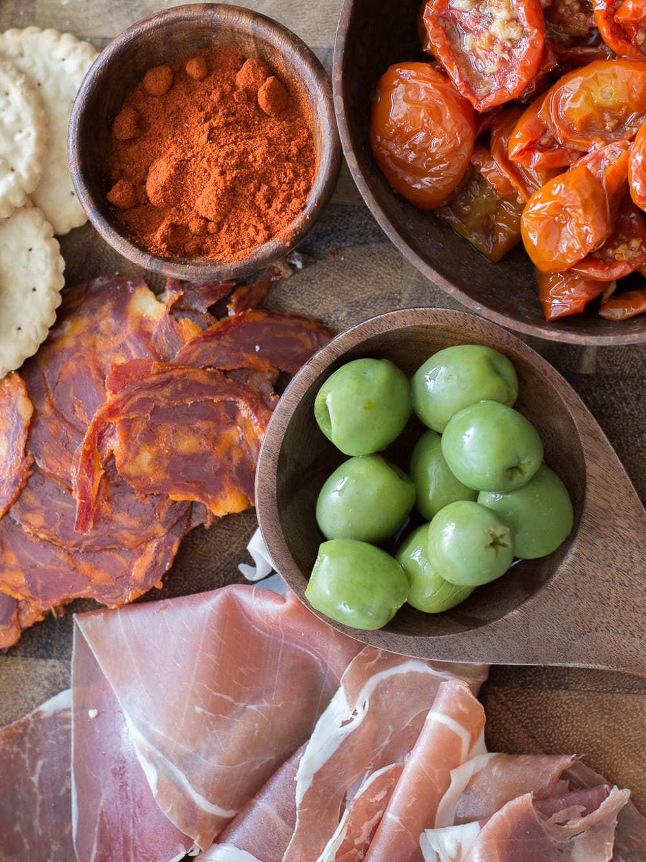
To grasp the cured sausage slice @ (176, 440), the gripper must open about 3.9 cm.
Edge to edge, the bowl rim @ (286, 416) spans 8.3 cm.
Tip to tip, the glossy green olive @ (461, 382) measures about 2.5 cm.
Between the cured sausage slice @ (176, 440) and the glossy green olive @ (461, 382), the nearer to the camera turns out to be the glossy green olive.
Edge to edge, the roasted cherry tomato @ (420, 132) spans 2.5 cm.
